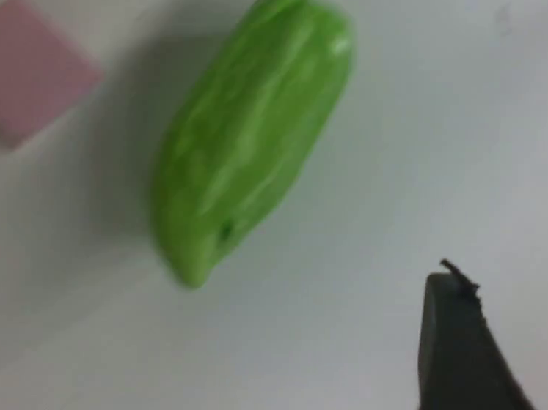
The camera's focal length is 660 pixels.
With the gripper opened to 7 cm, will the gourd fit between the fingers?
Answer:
yes
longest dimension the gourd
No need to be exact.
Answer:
11 cm
